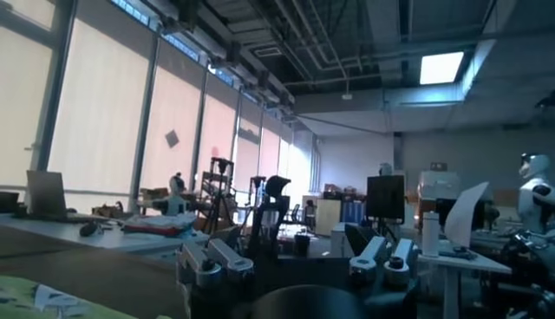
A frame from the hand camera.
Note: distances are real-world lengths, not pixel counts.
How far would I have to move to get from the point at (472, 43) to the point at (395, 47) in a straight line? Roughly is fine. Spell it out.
one hundred twelve centimetres

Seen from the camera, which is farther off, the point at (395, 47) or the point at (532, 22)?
the point at (395, 47)

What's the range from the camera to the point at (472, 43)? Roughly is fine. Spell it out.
four hundred thirty centimetres

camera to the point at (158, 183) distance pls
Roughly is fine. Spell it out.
four hundred ninety-one centimetres

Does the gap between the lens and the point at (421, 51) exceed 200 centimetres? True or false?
true

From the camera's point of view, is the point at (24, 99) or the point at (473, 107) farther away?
the point at (473, 107)

